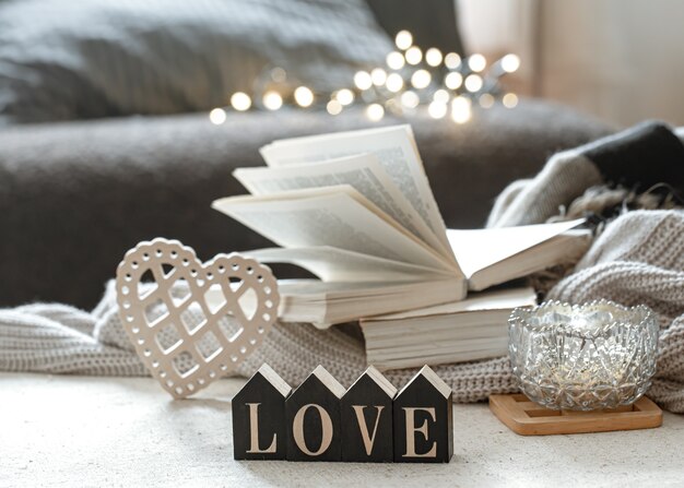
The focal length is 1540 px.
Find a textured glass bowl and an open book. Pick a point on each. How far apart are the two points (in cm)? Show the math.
Textured glass bowl: pixel (584, 354), depth ≈ 91.4 cm
Open book: pixel (374, 227), depth ≈ 100.4 cm
Gap across the image ≈ 14.4 cm
Depth gap = 100.4 - 91.4 = 9.0 cm
Distance = √(gap across the image² + depth gap²) = √(14.4² + 9.0²) = 17.0 cm
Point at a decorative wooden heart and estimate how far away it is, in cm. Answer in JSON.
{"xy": [192, 312], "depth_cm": 107.6}
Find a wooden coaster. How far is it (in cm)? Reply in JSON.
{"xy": [573, 420], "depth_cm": 92.8}
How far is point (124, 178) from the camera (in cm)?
145.7
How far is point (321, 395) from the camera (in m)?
0.887
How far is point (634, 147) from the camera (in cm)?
111.9
